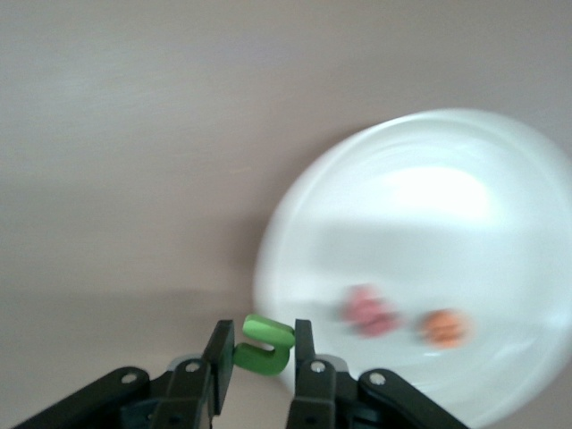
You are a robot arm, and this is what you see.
Prompt: Give me the depth of the green letter near (x=270, y=332). Use metres. Number only.
Response: 0.150

Prompt: Please determine how far apart the surface at (x=34, y=91) and the green letter near (x=270, y=332) are. Use metres. Number only.
Response: 0.183

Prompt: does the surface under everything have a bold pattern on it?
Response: no, it looks like a plain greyish-beige surface with just some soft shadows.

Prompt: At what distance from the camera does the surface at (x=227, y=381) appear, in metres? Number only.
Response: 0.148

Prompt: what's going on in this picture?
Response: a black gripper has a small green curvy piece between its jaws, next to a white plate with a blurry pink item and a blurry orange item on it.

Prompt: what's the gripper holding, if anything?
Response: a green curvy piece, shaped like a letter s

